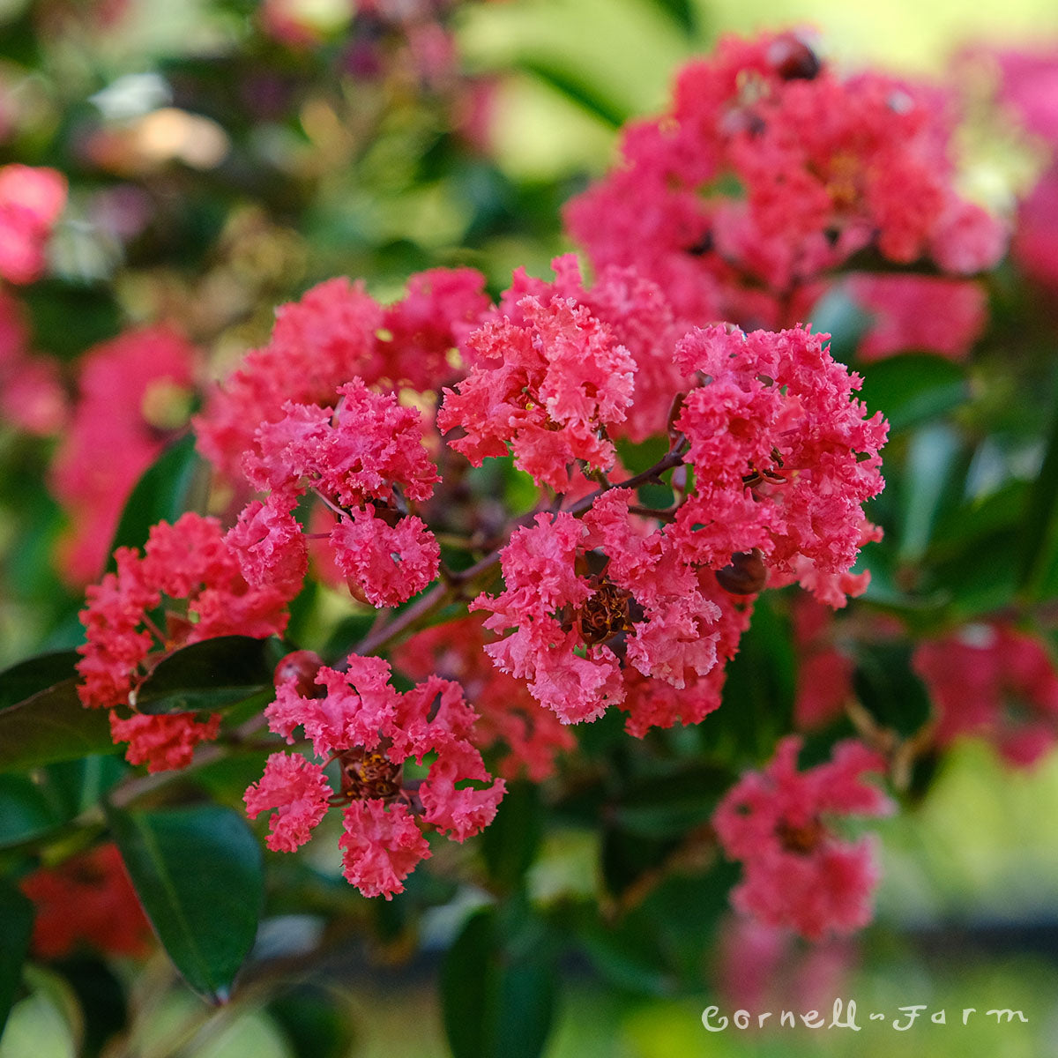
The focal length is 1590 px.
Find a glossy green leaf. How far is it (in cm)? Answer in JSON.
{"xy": [196, 888], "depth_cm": 25.6}
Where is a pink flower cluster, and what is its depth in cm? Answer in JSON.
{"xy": [778, 185], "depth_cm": 30.0}
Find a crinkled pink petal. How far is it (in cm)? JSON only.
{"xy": [289, 799], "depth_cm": 23.1}
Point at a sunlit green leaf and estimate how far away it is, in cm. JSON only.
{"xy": [210, 675], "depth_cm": 23.9}
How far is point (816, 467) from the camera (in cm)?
22.1
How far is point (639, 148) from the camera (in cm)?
31.3
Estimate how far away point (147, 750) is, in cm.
24.2
